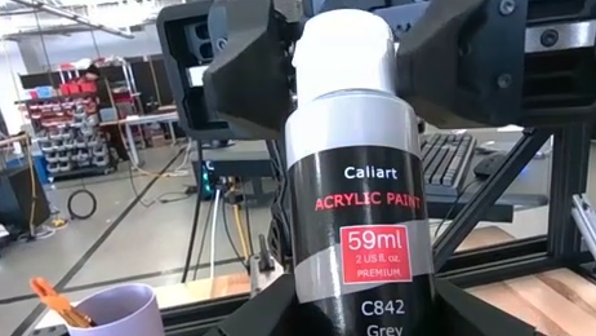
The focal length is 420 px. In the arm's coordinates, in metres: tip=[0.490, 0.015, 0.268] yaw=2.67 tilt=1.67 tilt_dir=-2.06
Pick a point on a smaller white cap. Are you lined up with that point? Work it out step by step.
Smaller white cap: pixel (345, 51)
Spot straight below the gripper: (363, 294)
Gap right in the picture: about 0.004 m
Gap up in the picture: about 0.007 m
Picture right, in the arm's axes = (cos(yaw), sin(yaw)) = (cos(2.67), sin(2.67)) = (-0.891, 0.454)
Picture up, in the arm's axes = (-sin(yaw), cos(yaw)) = (-0.454, -0.891)
Move = gap right * picture right + gap up * picture up = 0.004 * (-0.891, 0.454) + 0.007 * (-0.454, -0.891) = (-0.007, -0.004) m
New position = tip + move = (0.490, 0.015) + (-0.007, -0.004) = (0.483, 0.011) m
Distance to move = sqrt((-0.007)^2 + (-0.004)^2) = 0.008 m
Lined up (within 0.02 m)? 0.008 < 0.02, so yes
